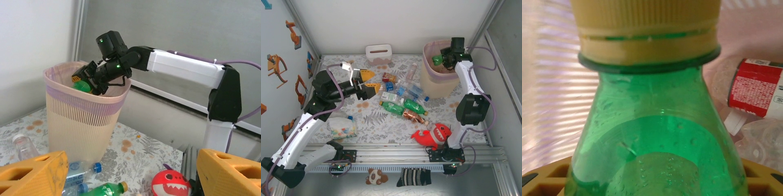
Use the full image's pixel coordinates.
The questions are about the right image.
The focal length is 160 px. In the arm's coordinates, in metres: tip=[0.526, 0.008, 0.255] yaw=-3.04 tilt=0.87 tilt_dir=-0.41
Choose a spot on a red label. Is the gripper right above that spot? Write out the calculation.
Red label: pixel (754, 87)
Spot straight below the gripper: (743, 117)
Error right in the picture ≈ 0.019 m
Error up in the picture ≈ 0.038 m
Picture right, in the arm's axes = (cos(yaw), sin(yaw)) = (cos(-3.04), sin(-3.04)) = (-0.995, -0.101)
Picture up, in the arm's axes = (-sin(yaw), cos(yaw)) = (0.101, -0.995)
Move = error right × picture right + error up × picture up = 0.019 × (-0.995, -0.101) + 0.038 × (0.101, -0.995) = (-0.015, -0.040) m
Target = tip + move = (0.526, 0.008) + (-0.015, -0.040) = (0.511, -0.032) m
Length of the move = √((-0.015)² + (-0.040)²) = 0.043 m
Lined up (within 0.02 m)? 0.043 ≥ 0.02, so no
